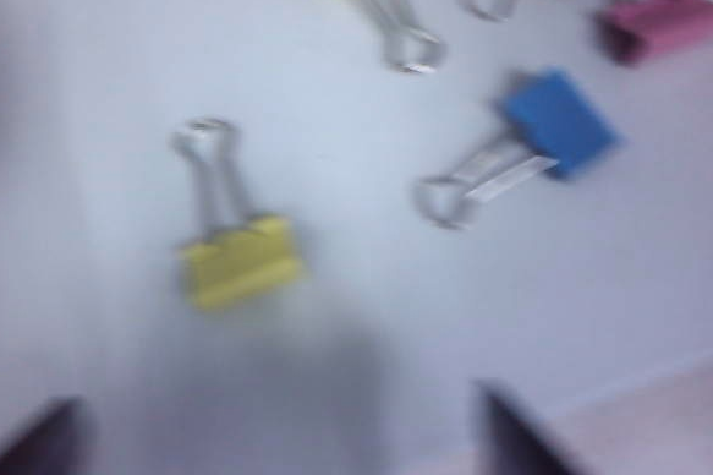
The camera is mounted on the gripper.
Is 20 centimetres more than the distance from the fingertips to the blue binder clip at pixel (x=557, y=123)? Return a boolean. true
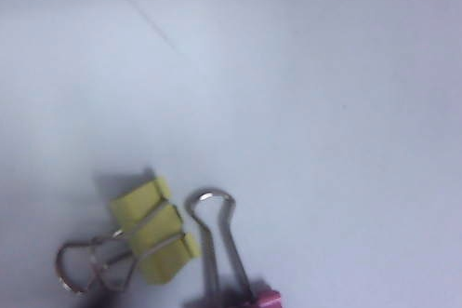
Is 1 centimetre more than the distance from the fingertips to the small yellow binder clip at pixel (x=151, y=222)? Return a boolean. false
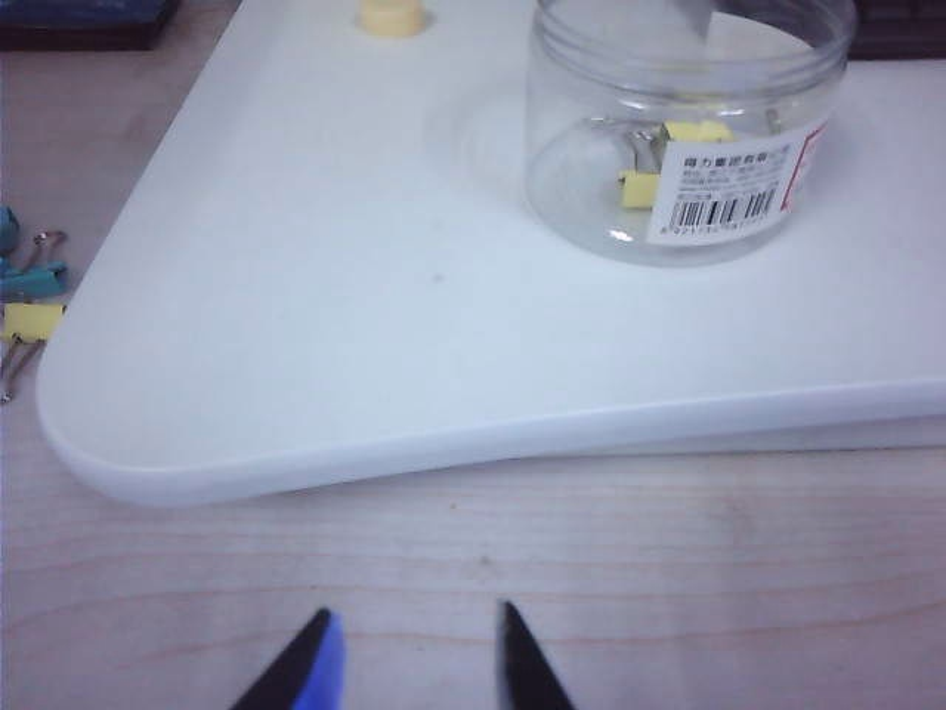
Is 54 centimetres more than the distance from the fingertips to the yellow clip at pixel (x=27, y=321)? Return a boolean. true
